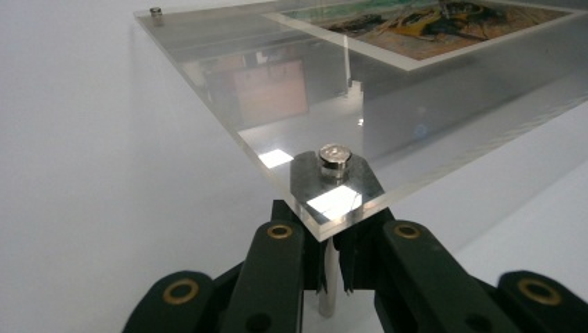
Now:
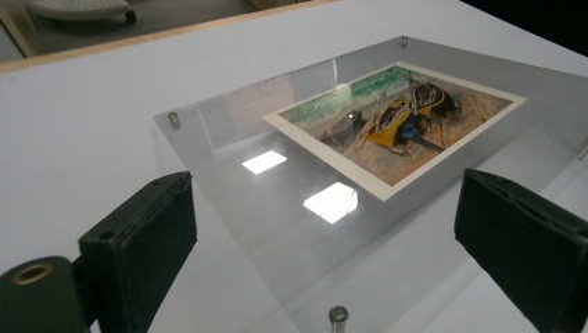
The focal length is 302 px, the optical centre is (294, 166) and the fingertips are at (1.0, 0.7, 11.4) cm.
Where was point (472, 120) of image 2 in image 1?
[521, 23]
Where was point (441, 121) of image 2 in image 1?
[481, 23]
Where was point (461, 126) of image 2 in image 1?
[507, 26]
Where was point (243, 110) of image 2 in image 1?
[236, 11]
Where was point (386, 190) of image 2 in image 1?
[411, 63]
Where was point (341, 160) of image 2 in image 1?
[354, 42]
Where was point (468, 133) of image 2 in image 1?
[517, 30]
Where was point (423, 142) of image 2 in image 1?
[459, 34]
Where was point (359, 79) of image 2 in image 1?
out of view
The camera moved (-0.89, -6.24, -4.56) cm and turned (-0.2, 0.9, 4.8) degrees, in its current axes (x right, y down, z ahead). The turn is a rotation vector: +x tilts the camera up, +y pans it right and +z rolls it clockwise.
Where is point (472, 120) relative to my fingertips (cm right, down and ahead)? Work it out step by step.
Match in image 1: (521, 23)
Lens distortion: small
Corrected for the turn = (521, 23) rotated by (0.2, -0.9, -4.8) degrees = (501, 5)
Disparity in y = 5 - 120 = -115 px
Pixels from centre = 5 - 166 = -161 px
Depth = (focal length * move down - pixels from centre * move ahead) / disparity = (302 * (-6.24) - (-161) * (-4.56)) / (-115) = (-1884.48 - 734.16) / (-115) = -2618.64 / (-115) = 22.8 cm
Right of the camera = (x - centre x) * depth / focal length = (472 - 294) * 22.8 / 302 = 13.4 cm
Down from the camera = (y - centre y) * depth / focal length = (120 - 166) * 22.8 / 302 = -3.5 cm
From the fingertips = (right, down, depth) - fingertips = (13.4, -3.5, 22.8) - (1.0, 0.7, 11.4) = (12.4, -4.2, 11.4) cm
Between the fingers? no
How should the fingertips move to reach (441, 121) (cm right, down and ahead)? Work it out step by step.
Match in image 1: (481, 23)
Lens distortion: small
Corrected for the turn = (481, 23) rotated by (0.2, -0.9, -4.8) degrees = (462, 8)
Disparity in y = 8 - 121 = -113 px
Pixels from centre = 8 - 166 = -158 px
Depth = (focal length * move down - pixels from centre * move ahead) / disparity = (302 * (-6.24) - (-158) * (-4.56)) / (-113) = (-1884.48 - 720.48) / (-113) = -2604.96 / (-113) = 23.1 cm
Right of the camera = (x - centre x) * depth / focal length = (441 - 294) * 23.1 / 302 = 11.2 cm
Down from the camera = (y - centre y) * depth / focal length = (121 - 166) * 23.1 / 302 = -3.4 cm
From the fingertips = (right, down, depth) - fingertips = (11.2, -3.4, 23.1) - (1.0, 0.7, 11.4) = (10.2, -4.1, 11.7) cm
Between the fingers? no
